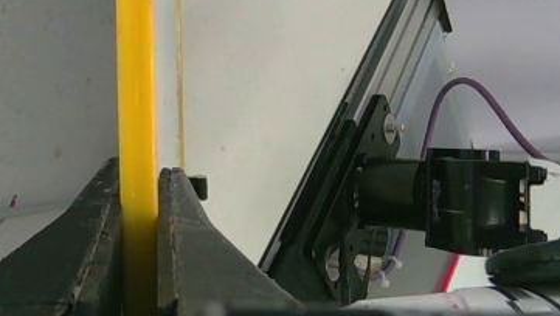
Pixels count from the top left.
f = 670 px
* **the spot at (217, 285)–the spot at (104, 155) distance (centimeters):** 29
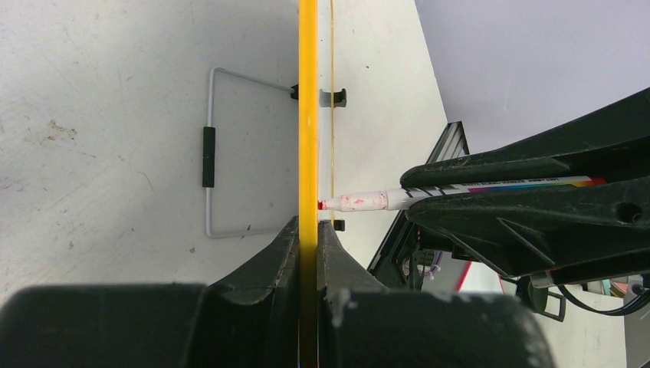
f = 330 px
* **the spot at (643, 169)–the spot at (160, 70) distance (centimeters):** 30
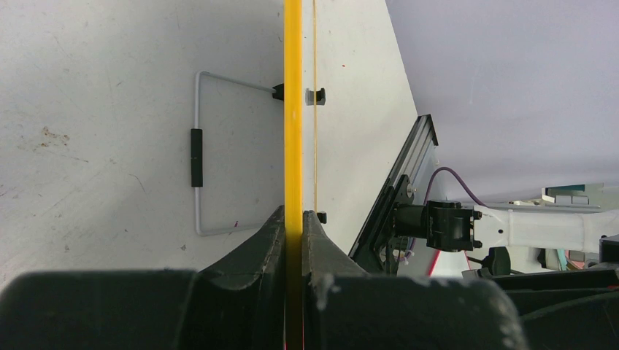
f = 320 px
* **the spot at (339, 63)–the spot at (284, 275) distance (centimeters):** 42
